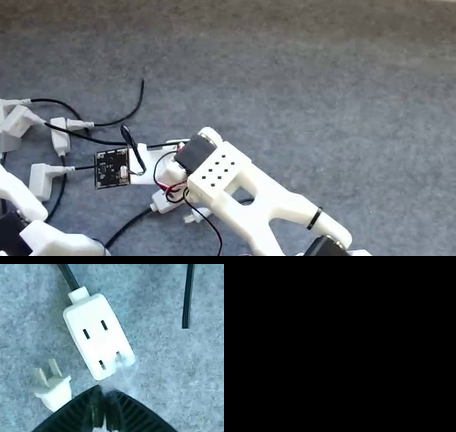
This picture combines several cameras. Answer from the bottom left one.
Quick one: depth of the loose white two-prong plug at pixel (51, 387)? A rough figure will do.
=> 18 cm
From the camera, how far is pixel (138, 326)? A rough figure will do.
=> 18 cm
Camera distance of the white outlet socket block at pixel (98, 337)? A rough figure will do.
=> 16 cm
